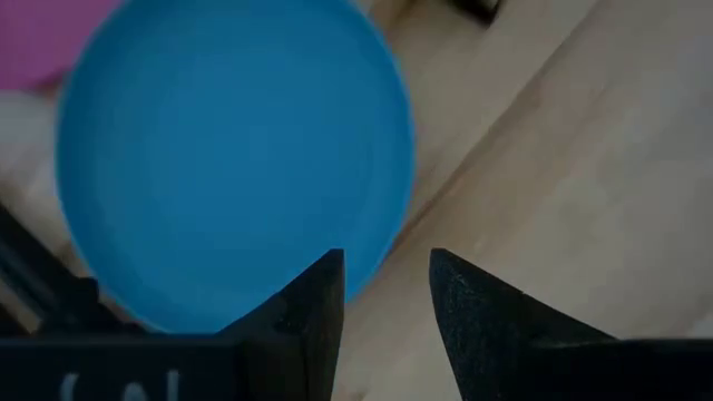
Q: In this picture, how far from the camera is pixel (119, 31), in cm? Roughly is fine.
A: 21
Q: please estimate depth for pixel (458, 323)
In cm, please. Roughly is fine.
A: 8
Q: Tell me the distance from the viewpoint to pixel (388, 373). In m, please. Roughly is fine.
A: 0.21
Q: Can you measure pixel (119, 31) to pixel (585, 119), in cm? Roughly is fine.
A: 27
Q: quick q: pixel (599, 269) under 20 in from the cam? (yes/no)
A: Yes
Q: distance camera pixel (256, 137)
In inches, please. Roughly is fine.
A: 8
